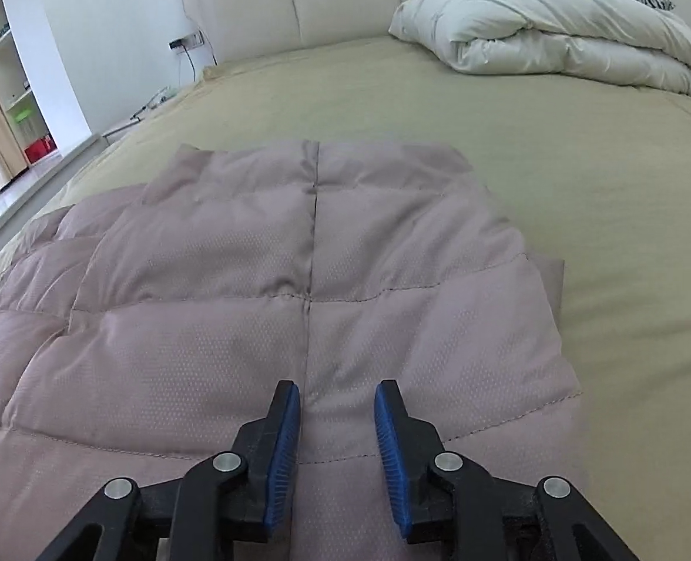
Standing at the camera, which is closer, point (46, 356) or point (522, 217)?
point (46, 356)

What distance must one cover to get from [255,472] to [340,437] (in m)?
0.036

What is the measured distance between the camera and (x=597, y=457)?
11.4 centimetres

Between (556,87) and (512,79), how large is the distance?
0.286 ft

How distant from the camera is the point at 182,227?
0.164 meters

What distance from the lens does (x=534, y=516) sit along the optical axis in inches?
2.25

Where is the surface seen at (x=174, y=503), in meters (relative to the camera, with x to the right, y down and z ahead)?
(-0.037, 0.047, 0.062)

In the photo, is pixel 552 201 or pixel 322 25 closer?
pixel 552 201

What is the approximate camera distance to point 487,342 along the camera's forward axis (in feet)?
0.370

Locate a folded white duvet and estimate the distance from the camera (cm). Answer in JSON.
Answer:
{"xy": [557, 30], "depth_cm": 47.8}

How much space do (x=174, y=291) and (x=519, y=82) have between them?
0.654 meters

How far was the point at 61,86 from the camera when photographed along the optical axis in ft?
3.872

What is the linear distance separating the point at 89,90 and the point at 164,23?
0.484 meters

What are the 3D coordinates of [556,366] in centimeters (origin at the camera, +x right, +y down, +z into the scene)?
(6.8, 2.6, 10.1)

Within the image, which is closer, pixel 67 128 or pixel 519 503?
pixel 519 503

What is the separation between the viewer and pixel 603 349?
0.151 meters

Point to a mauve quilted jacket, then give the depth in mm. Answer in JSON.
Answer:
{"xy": [252, 300], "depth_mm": 136}

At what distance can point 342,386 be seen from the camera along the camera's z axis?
4.53 inches

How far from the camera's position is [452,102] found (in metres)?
0.472
